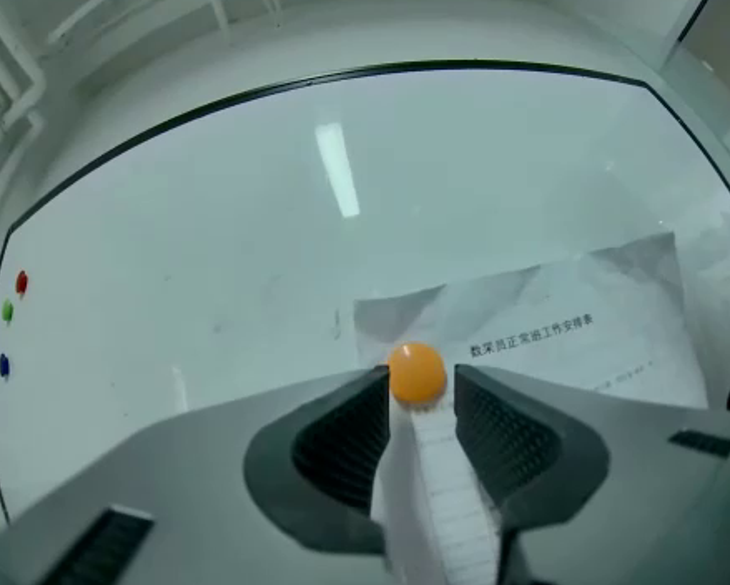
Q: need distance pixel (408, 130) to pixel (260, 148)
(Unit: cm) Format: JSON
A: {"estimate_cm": 12.0}
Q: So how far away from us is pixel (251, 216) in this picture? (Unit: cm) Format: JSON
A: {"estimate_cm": 16.3}
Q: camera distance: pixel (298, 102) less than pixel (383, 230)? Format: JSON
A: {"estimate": false}
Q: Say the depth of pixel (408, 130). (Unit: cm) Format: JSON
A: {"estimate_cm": 16.6}
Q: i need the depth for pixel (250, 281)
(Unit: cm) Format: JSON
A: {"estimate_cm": 15.2}
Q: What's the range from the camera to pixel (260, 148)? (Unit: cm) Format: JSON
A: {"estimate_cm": 17.9}
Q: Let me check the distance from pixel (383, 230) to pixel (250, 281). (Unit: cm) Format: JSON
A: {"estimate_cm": 8.6}
